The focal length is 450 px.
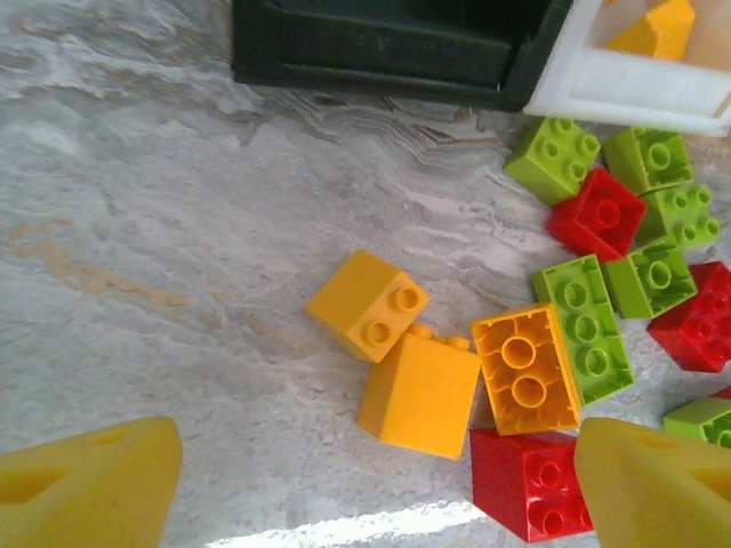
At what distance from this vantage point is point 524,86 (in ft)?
0.596

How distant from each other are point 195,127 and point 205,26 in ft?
0.147

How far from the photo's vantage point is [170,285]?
0.552 feet

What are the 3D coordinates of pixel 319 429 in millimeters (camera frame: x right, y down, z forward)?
(-20, 61, 177)

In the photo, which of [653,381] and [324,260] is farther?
[653,381]

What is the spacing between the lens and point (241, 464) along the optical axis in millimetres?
167

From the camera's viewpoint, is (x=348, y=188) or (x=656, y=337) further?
(x=656, y=337)

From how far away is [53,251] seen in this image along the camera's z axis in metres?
0.159

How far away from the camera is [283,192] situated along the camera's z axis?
0.607 ft

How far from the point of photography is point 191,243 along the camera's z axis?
17.2cm

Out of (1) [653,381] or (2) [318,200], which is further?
(1) [653,381]

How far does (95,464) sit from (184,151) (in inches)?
5.34

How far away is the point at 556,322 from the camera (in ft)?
0.587

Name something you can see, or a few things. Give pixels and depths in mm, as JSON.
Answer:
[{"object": "red brick", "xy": [531, 485], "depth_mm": 158}]

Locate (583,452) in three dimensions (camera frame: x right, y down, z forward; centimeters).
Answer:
(4.3, 3.6, 9.0)

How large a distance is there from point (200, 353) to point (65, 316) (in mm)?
48

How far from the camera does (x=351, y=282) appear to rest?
0.171m

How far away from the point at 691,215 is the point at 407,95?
6.25 inches
